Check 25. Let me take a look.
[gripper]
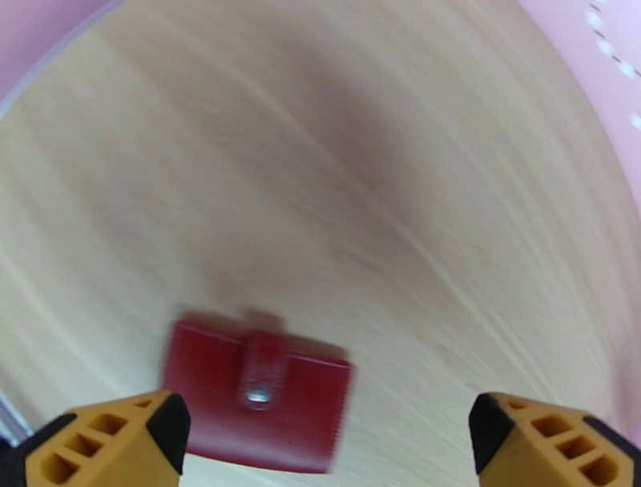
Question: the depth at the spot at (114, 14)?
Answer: It's about 15.4 centimeters away.

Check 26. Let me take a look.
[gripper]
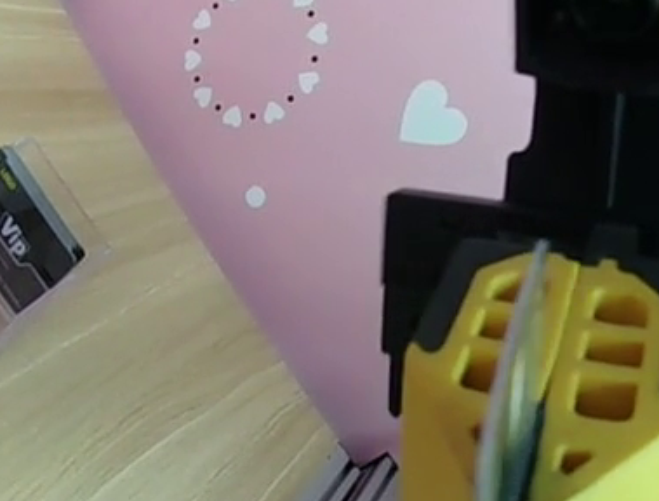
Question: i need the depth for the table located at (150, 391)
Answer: Looks like 52.7 centimeters.

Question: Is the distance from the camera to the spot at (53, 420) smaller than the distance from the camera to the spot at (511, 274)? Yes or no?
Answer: no

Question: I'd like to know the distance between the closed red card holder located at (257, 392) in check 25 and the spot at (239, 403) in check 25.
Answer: Approximately 1.2 centimeters.

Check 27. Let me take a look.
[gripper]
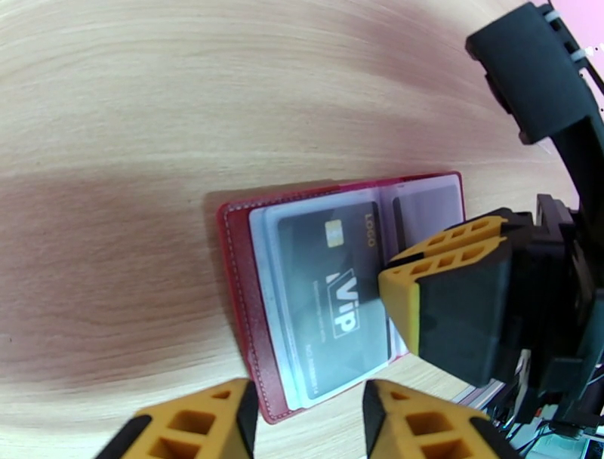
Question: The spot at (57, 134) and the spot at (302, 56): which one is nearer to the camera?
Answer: The spot at (57, 134) is nearer the lens.

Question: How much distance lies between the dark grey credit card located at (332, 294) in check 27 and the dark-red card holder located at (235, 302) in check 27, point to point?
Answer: My estimate is 4.3 centimeters.

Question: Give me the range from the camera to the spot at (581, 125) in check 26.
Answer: The depth is 18.0 centimeters.

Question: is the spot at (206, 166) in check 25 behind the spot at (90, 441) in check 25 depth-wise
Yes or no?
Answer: yes

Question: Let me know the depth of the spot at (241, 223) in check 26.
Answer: Its depth is about 78.6 centimeters.

